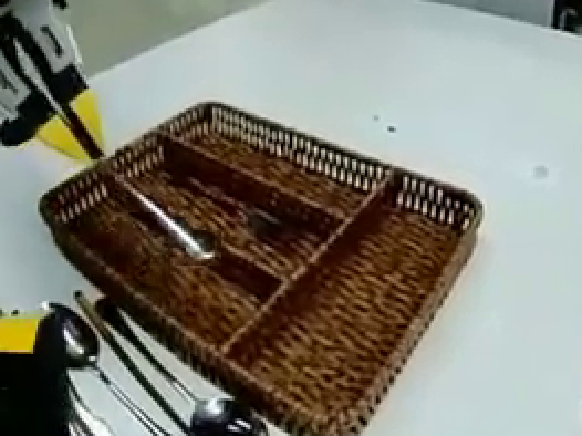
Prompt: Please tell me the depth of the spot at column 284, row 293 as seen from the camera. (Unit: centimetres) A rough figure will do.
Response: 35 cm

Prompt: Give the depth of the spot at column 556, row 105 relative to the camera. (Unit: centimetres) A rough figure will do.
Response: 64 cm

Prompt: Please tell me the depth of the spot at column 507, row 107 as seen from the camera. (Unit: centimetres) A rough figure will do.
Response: 64 cm

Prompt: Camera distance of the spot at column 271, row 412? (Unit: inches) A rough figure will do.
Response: 12 in

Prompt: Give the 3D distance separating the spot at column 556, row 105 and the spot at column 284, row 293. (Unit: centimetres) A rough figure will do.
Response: 56 cm

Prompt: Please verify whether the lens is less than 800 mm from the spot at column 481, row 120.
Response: Yes

